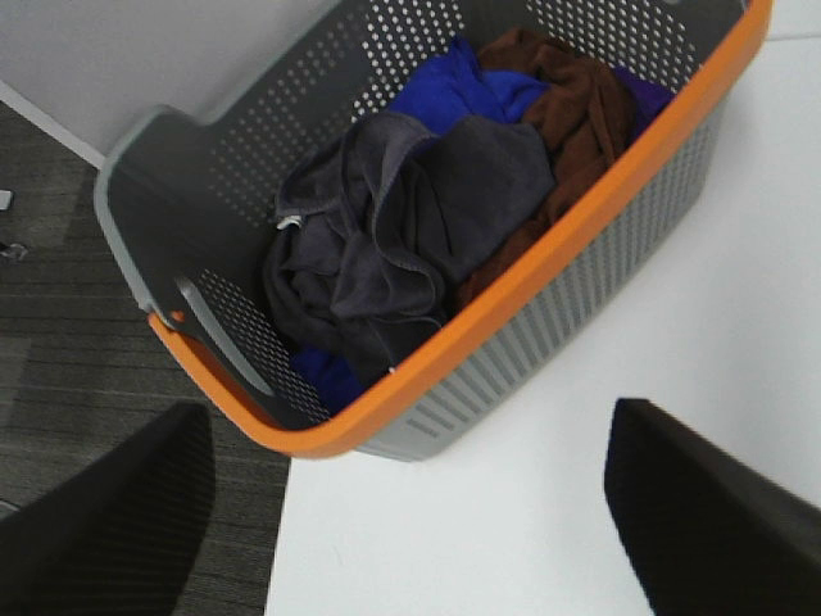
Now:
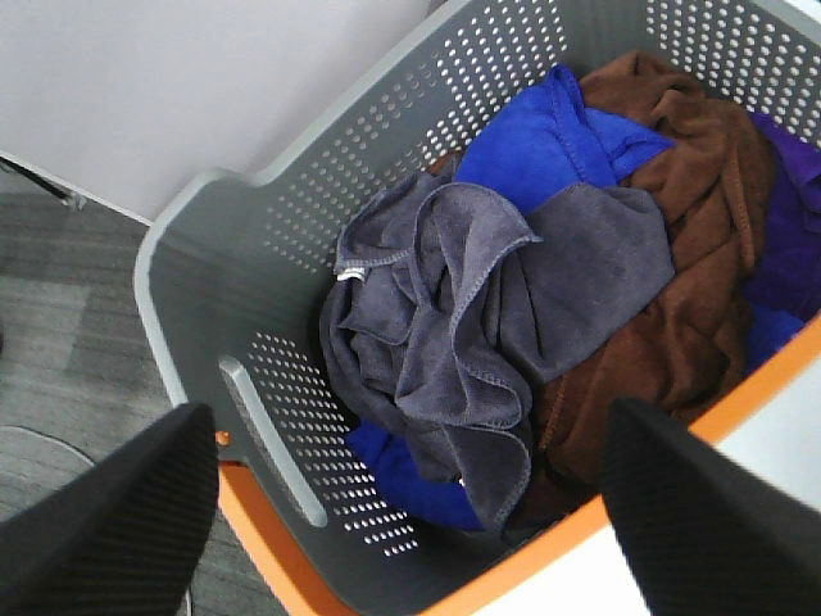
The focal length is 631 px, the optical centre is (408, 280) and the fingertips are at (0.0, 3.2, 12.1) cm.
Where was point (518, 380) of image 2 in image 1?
[432, 270]
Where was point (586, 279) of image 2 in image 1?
[484, 189]
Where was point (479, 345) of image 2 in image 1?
[398, 248]
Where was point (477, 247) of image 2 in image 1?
[391, 156]
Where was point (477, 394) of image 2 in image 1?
[398, 282]
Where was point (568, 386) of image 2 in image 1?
[476, 284]
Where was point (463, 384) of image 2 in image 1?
[386, 276]
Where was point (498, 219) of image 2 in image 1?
[406, 134]
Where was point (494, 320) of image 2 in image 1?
[412, 231]
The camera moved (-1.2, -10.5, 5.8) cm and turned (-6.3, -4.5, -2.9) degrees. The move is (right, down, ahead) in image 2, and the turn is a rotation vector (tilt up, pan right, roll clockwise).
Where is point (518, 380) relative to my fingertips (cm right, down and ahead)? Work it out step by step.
Match in image 1: (432, 270)
Lens distortion: small
Corrected for the turn = (432, 270) rotated by (6.3, 4.5, 2.9) degrees = (485, 202)
Parallax in y = 202 - 380 = -178 px
Pixels from centre = 202 - 280 = -78 px
Depth = (focal length * move down - pixels from centre * move ahead) / parallax = (631 * (-10.5) - (-78) * 5.8) / (-178) = (-6625.5 - (-452.4)) / (-178) = -6173.1 / (-178) = 34.7 cm
Right of the camera = (x - centre x) * depth / focal length = (518 - 408) * 34.7 / 631 = 6.0 cm
Down from the camera = (y - centre y) * depth / focal length = (380 - 280) * 34.7 / 631 = 5.5 cm
Offset = (right, down, depth) - fingertips = (6.0, 5.5, 34.7) - (0.0, 3.2, 12.1) = (6.0, 2.3, 22.6) cm
Between the fingers? no
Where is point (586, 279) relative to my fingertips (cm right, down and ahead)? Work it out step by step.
Match in image 1: (484, 189)
Lens distortion: small
Corrected for the turn = (484, 189) rotated by (6.3, 4.5, 2.9) degrees = (544, 120)
Parallax in y = 120 - 279 = -159 px
Pixels from centre = 120 - 280 = -160 px
Depth = (focal length * move down - pixels from centre * move ahead) / parallax = (631 * (-10.5) - (-160) * 5.8) / (-159) = (-6625.5 - (-928)) / (-159) = -5697.5 / (-159) = 35.8 cm
Right of the camera = (x - centre x) * depth / focal length = (586 - 408) * 35.8 / 631 = 10.1 cm
Down from the camera = (y - centre y) * depth / focal length = (279 - 280) * 35.8 / 631 = -0.1 cm
Offset = (right, down, depth) - fingertips = (10.1, -0.1, 35.8) - (0.0, 3.2, 12.1) = (10.1, -3.3, 23.7) cm
Between the fingers? no
